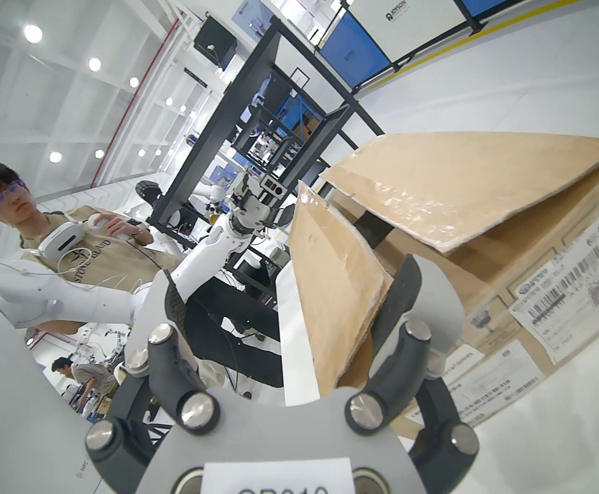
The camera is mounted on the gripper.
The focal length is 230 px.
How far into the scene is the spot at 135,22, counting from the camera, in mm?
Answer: approx. 3361 mm
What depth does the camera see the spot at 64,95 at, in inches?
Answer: approx. 126.9 in
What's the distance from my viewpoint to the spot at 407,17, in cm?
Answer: approx. 202.6 cm
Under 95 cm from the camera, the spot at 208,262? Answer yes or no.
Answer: yes
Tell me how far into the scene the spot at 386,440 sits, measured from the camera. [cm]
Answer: approx. 5.2 cm
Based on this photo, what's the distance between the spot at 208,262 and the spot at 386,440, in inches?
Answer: approx. 22.9 in
